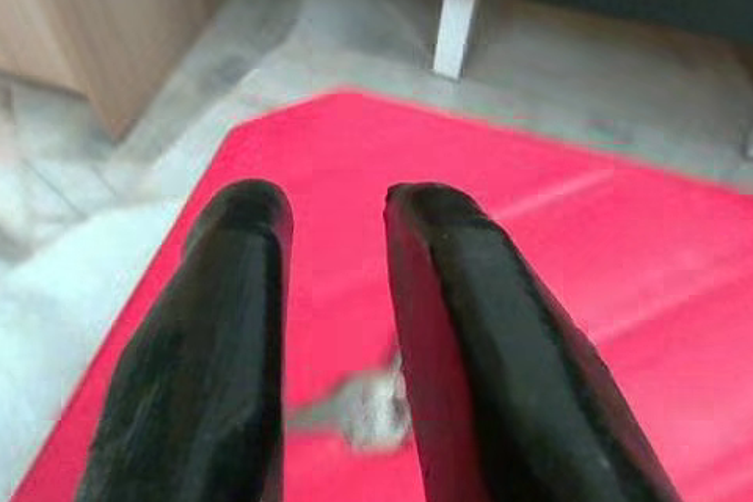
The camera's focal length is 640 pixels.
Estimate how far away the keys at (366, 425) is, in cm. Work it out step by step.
Physical span ~ 2.2 cm
Edge pixels: (339, 382), (382, 452)
Span in pixels = sqrt((382 - 339)**2 + (452 - 382)**2) = 82 px
Depth = focal length * physical span / span in pixels = 640 * 2.2 / 82 = 17.2 cm
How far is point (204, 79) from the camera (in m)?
0.88
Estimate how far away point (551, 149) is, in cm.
25.0
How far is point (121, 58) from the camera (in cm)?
77.3
